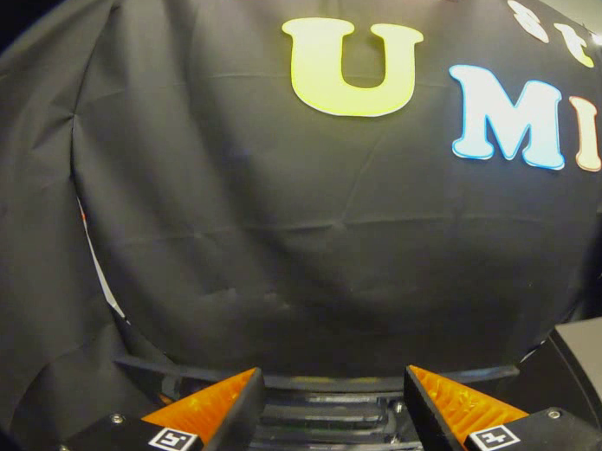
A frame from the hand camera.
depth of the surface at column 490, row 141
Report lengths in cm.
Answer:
57.2 centimetres
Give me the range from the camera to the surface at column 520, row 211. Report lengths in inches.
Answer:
23.9 inches
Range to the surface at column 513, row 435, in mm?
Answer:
43 millimetres
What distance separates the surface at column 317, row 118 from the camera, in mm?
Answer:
576 millimetres
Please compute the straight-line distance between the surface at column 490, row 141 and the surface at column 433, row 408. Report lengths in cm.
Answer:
72.7 centimetres
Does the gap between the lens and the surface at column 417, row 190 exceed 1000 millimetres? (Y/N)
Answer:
N
